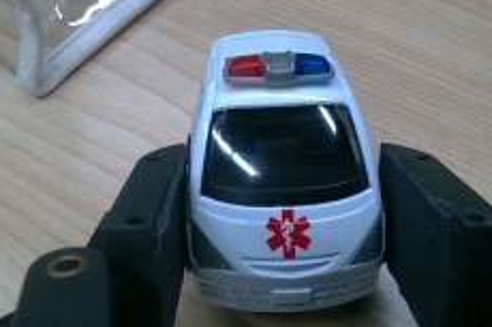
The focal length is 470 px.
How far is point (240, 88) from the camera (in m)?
0.09
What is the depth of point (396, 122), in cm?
14.5
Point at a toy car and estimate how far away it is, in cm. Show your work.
Location: (285, 169)
Edges: (189, 170), (373, 170)
Size in pixels = 373 - 189 = 184 px
Real size: about 3.4 cm
Distance from the camera = focal length * real size / size in pixels = 470 * 3.4 / 184 = 8.7 cm
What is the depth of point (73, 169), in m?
0.14
